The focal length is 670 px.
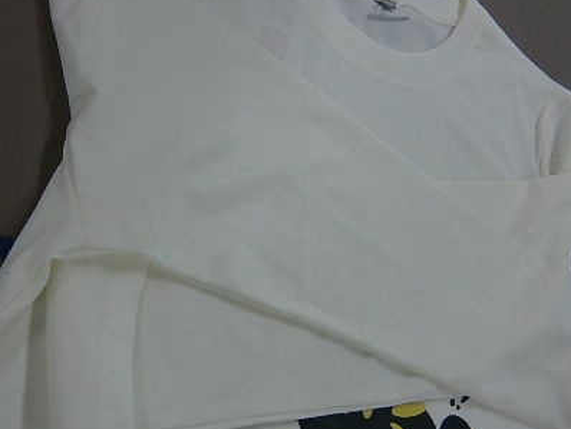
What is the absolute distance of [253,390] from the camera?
1.176 feet

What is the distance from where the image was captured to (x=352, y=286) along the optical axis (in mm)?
411

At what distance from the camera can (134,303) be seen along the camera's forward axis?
328mm

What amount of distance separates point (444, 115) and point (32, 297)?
0.325m

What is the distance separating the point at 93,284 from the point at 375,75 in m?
0.248

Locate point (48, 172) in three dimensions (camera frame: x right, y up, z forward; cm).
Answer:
(-11.4, 2.0, 31.6)

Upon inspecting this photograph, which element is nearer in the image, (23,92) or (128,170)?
(23,92)

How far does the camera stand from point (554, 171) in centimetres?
57.5

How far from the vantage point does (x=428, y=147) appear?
48.1 centimetres

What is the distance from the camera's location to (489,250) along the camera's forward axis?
49.5 cm

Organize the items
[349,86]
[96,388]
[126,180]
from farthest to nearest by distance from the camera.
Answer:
[349,86]
[126,180]
[96,388]

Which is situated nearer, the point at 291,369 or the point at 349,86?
the point at 291,369

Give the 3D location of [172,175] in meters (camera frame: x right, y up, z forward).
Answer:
(-0.060, 0.021, 0.354)

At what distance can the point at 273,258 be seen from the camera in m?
0.381

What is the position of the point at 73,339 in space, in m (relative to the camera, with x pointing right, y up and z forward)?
(-0.098, -0.058, 0.306)

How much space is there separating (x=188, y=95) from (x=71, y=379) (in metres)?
0.163

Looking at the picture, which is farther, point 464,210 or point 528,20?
point 528,20

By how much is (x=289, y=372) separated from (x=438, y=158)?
0.664ft

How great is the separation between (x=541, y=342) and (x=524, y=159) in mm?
147

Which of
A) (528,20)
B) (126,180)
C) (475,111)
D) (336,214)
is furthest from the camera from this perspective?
(528,20)

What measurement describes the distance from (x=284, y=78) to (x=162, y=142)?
99 mm

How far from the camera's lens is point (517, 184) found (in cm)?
53.7

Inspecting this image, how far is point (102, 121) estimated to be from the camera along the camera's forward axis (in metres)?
0.336
